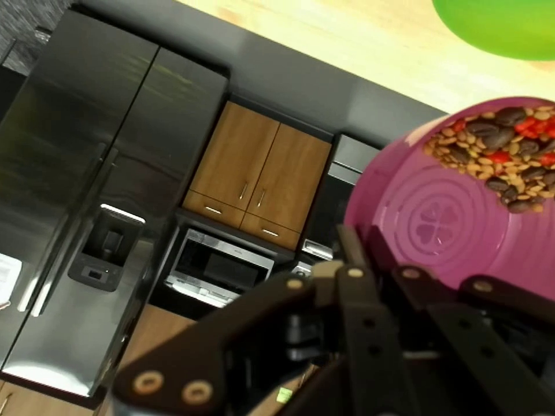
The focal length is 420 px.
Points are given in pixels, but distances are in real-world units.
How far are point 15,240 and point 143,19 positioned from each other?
4.139 ft

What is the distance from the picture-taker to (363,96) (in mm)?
2190

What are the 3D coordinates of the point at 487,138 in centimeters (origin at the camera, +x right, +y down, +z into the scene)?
(9.0, -3.0, 18.1)

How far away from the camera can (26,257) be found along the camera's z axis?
1.96m

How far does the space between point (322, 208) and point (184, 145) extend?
92.5 cm

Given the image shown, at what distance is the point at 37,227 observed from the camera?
1994 mm

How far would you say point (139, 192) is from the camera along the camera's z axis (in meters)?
2.15

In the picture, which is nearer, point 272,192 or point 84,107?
point 84,107

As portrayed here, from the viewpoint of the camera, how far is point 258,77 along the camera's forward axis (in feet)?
7.74

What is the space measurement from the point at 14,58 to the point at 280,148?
2.30 m

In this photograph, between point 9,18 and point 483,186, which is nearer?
point 483,186

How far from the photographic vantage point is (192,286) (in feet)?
9.24

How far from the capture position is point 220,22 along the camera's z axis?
1997mm

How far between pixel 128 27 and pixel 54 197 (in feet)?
3.31

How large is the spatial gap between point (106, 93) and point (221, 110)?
67.1 cm

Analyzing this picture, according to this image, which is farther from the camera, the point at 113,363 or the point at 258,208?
the point at 258,208

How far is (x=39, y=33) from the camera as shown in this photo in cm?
286.1

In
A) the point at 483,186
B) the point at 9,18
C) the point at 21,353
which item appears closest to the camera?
the point at 483,186

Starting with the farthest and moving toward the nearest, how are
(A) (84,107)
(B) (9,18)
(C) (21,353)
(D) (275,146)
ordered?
(B) (9,18), (D) (275,146), (A) (84,107), (C) (21,353)

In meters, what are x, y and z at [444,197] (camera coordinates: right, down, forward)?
(0.079, -0.005, 0.200)

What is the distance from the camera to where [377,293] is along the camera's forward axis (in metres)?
0.11

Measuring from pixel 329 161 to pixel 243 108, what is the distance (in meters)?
0.64

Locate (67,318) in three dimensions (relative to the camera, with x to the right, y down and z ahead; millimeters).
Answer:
(-982, 520, 2004)
